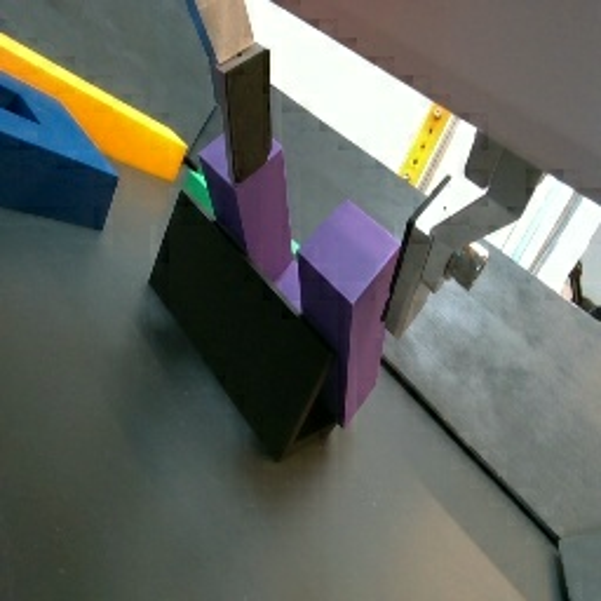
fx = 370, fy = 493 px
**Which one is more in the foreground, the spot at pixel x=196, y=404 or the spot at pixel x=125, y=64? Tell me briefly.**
The spot at pixel x=196, y=404, by the look of it.

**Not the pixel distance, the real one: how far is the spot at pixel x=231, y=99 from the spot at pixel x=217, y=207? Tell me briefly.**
approx 62 mm

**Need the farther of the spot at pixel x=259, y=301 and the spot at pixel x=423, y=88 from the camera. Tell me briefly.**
the spot at pixel x=259, y=301

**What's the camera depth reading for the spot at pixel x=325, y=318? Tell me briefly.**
Its depth is about 158 mm.

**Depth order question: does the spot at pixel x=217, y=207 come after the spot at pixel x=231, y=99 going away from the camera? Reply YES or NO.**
YES

